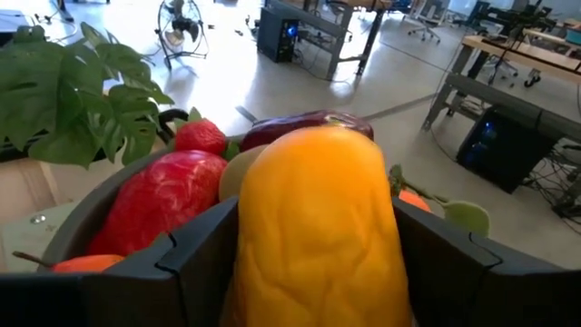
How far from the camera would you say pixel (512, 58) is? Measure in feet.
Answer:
7.1
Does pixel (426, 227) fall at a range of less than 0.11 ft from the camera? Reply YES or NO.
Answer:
NO
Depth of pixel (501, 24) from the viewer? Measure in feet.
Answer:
8.1
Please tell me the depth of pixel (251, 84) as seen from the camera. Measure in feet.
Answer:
9.5
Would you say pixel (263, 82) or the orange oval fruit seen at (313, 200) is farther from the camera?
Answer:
pixel (263, 82)
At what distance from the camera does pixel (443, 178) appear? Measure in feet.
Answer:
7.3
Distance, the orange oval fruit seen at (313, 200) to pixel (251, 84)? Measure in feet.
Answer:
9.7
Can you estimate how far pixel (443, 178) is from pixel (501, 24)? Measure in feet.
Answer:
4.8
